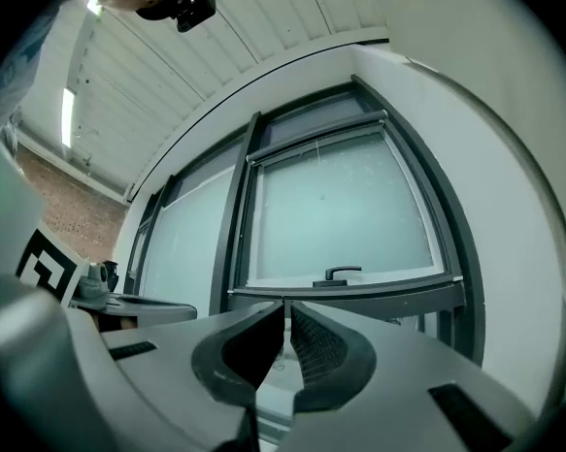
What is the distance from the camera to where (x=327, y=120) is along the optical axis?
0.906 m

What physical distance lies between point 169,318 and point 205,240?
897 mm

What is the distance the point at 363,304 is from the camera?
1.187ft

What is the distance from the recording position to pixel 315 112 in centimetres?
102.3

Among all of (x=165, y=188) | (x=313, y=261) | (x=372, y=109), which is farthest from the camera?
(x=165, y=188)

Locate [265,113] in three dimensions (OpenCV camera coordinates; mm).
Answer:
(-172, -1076, 1211)

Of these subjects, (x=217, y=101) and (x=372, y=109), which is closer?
(x=372, y=109)

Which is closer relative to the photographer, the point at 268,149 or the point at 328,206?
the point at 328,206

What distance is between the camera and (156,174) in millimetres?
1856

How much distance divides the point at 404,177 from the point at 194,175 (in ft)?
6.345

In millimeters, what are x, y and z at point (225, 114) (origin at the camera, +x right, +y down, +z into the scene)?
(-580, -1121, 1229)

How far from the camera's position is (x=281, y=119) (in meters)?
1.201

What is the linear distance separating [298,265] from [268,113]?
1398mm

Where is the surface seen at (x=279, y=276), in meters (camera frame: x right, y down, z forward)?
(-0.017, 0.214, 0.595)

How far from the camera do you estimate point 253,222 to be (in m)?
0.768

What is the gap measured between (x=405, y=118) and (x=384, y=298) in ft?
2.493

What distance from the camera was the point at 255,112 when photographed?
47.76 inches

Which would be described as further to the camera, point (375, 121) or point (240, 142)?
point (240, 142)

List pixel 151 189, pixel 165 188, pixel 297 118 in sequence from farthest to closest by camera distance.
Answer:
pixel 151 189 → pixel 165 188 → pixel 297 118

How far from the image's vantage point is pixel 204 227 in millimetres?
974

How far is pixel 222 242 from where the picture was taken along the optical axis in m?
0.666

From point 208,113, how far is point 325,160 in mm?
1389

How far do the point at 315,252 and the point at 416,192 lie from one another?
464 mm
